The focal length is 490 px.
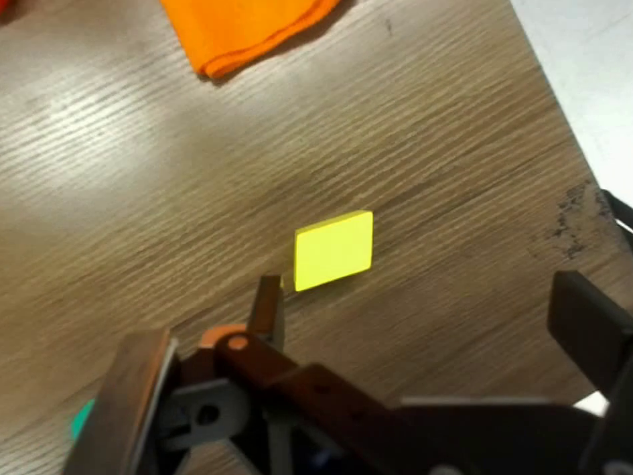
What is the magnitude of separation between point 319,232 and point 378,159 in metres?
0.056

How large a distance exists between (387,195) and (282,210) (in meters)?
0.061

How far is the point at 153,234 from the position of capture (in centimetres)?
27.9

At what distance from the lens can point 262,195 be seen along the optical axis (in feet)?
0.918

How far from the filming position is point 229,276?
0.928 feet

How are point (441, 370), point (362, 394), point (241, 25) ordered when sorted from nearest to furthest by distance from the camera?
1. point (362, 394)
2. point (241, 25)
3. point (441, 370)

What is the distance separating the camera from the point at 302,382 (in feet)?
0.304

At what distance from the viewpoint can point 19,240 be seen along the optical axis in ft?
0.908

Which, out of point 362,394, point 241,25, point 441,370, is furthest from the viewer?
point 441,370

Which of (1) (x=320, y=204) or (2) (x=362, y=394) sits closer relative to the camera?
(2) (x=362, y=394)

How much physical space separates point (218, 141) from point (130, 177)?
0.052m

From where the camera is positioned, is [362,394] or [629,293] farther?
[629,293]

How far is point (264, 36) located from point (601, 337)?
0.720 feet

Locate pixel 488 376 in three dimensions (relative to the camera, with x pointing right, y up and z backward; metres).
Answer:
(0.105, -0.085, -0.294)

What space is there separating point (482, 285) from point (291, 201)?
12.4 cm

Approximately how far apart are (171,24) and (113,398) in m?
0.232

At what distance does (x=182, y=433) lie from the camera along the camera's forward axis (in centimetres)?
11.3

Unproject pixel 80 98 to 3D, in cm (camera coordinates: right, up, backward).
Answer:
(-12.8, 7.6, -27.2)

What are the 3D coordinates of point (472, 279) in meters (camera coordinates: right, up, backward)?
(0.093, -0.025, -0.289)

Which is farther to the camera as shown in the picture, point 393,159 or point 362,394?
point 393,159

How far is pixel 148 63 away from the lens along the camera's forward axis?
0.892ft

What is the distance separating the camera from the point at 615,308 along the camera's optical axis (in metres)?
0.128

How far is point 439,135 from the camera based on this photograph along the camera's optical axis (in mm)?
282
